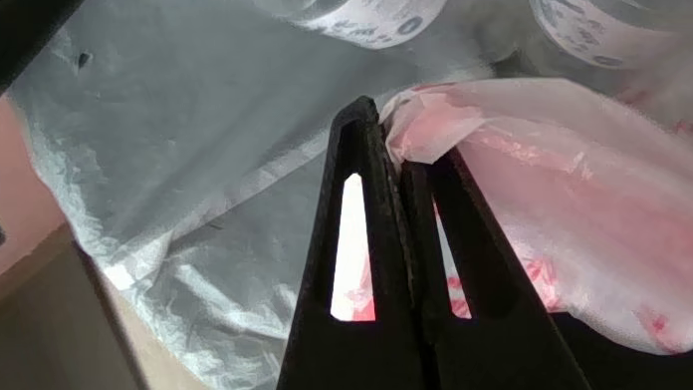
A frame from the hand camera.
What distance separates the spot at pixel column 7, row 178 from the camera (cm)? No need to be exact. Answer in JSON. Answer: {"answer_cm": 66}
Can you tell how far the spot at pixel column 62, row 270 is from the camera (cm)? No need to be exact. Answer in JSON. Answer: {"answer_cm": 90}
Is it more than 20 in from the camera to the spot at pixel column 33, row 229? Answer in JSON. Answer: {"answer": true}
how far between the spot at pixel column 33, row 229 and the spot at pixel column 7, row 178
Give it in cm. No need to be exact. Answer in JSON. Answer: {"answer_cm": 7}
